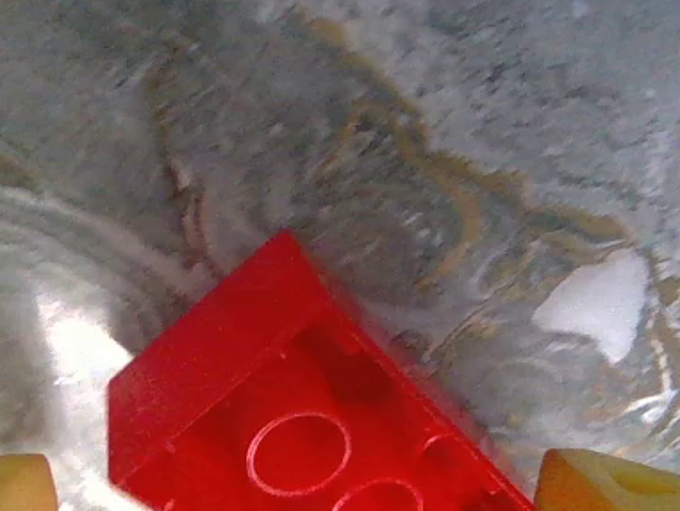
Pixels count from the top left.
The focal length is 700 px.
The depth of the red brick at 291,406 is 81 millimetres.
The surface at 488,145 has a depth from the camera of 97 millimetres.
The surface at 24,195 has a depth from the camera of 82 millimetres.
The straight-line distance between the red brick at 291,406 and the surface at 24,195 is 41 millimetres.
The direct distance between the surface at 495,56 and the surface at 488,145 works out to 12 millimetres.
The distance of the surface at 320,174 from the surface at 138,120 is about 24 millimetres.
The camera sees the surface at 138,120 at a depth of 82 millimetres.
